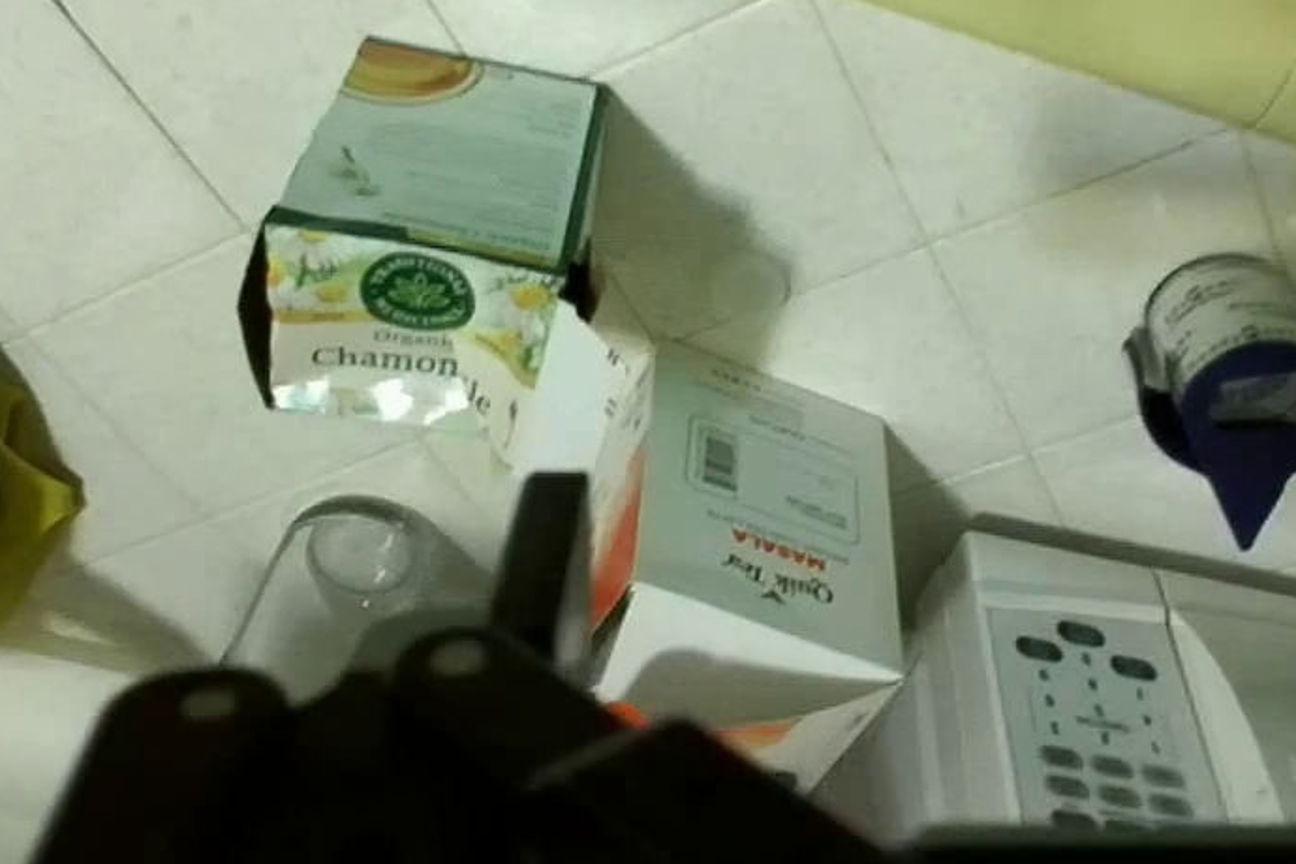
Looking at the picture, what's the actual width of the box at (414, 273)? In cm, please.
around 8.3 cm
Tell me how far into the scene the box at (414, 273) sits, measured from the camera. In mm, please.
around 365 mm
